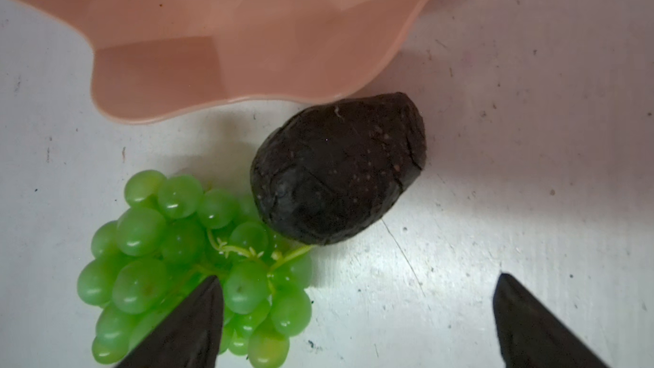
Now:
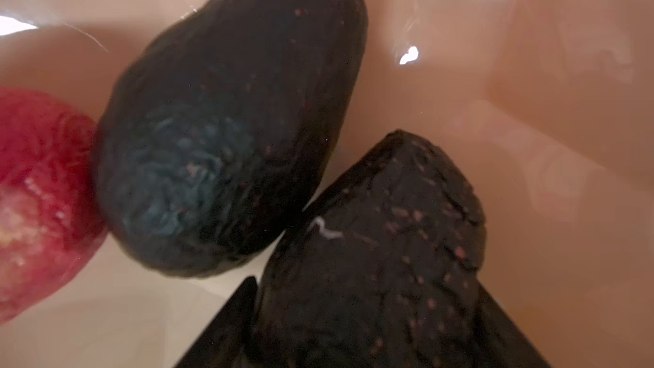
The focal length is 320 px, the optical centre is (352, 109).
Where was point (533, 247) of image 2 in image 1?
out of view
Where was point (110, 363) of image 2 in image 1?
out of view
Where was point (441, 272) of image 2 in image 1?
moved
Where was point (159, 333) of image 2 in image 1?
out of view
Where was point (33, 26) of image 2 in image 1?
out of view
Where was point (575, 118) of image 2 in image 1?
out of view
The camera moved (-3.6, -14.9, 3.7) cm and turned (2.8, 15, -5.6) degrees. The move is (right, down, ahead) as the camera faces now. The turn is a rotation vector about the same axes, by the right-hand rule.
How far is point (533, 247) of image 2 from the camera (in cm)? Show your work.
In image 1: out of view, so can't triangulate
Depth ≈ 9.2 cm
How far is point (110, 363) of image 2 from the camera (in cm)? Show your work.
In image 1: out of view, so can't triangulate
Depth ≈ 11.0 cm
